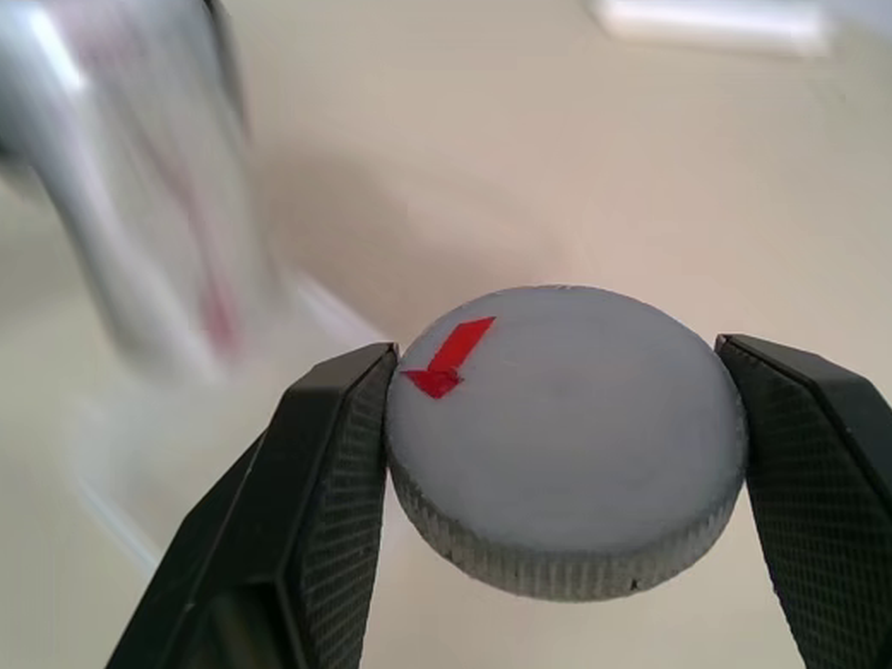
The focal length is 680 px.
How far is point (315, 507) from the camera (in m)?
0.063
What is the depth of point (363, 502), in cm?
7.7
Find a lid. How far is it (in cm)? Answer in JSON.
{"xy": [565, 435], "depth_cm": 8.5}
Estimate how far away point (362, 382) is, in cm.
8.1
